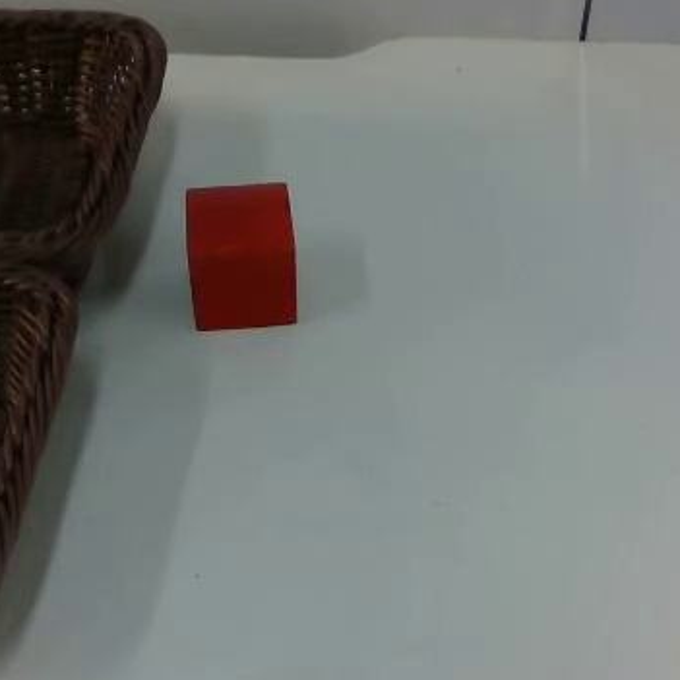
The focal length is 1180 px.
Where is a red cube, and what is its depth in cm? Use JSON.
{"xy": [243, 252], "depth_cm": 54.0}
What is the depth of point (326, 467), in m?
0.52
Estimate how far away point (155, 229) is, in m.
0.63
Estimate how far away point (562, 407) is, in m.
0.54
